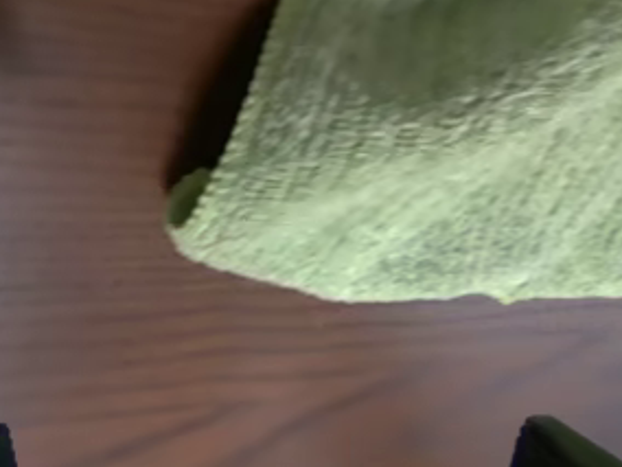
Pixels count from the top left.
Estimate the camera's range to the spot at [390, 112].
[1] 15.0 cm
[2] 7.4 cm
[1] 15.0 cm
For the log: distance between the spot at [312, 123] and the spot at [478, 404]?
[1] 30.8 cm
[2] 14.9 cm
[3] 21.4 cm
[3] 21.4 cm
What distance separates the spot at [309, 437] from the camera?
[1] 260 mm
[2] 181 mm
[1] 260 mm
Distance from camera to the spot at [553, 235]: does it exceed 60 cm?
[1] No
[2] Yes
[1] No
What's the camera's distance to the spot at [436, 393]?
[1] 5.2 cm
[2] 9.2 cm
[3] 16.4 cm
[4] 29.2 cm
[4] 29.2 cm
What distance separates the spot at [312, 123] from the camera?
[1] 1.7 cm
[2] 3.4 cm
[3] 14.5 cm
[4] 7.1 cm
[3] 14.5 cm
